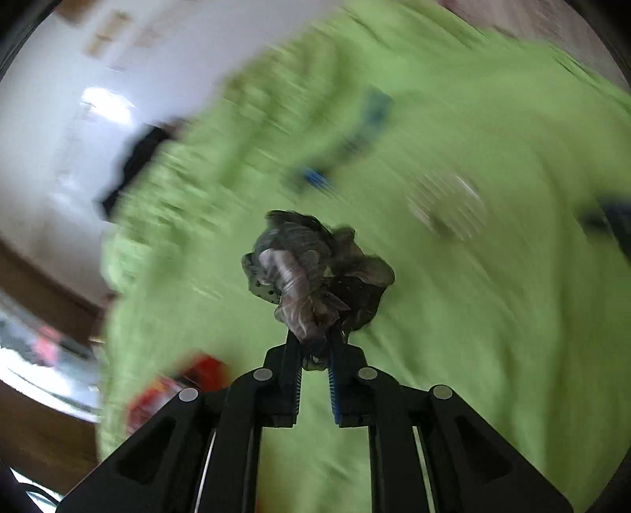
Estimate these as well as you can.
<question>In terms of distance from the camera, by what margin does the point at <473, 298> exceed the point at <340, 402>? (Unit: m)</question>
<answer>Roughly 0.072 metres farther from the camera.</answer>
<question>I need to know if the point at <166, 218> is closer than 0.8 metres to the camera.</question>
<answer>yes</answer>
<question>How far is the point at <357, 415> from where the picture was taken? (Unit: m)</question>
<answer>0.064 metres.</answer>
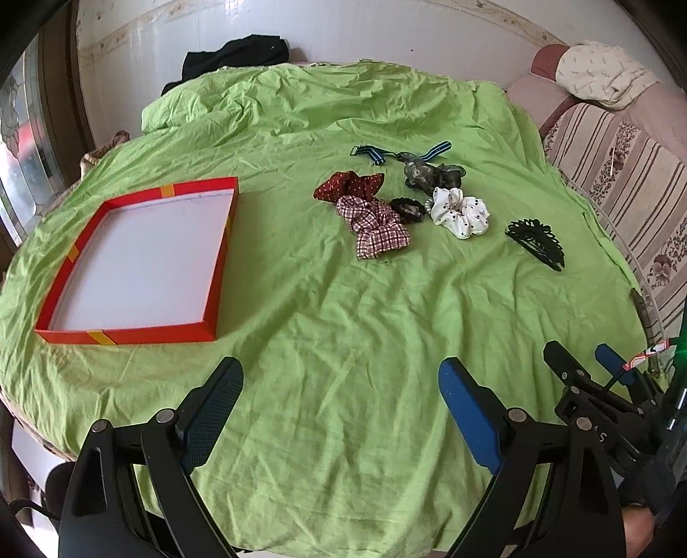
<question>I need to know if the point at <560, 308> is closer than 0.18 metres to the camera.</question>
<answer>no</answer>
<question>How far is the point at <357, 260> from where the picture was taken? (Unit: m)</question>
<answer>0.289 metres.</answer>
